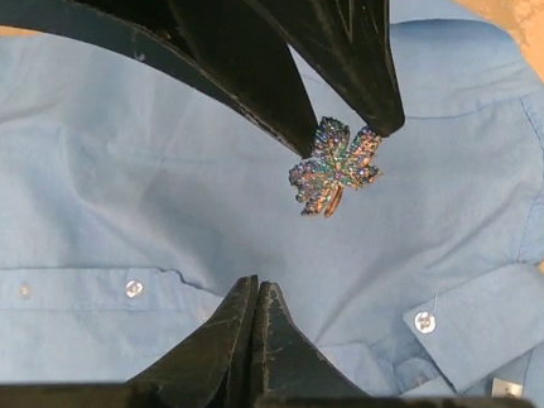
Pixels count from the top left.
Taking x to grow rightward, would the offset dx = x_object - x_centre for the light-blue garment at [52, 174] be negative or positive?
negative
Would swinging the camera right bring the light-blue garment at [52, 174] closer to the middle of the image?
no
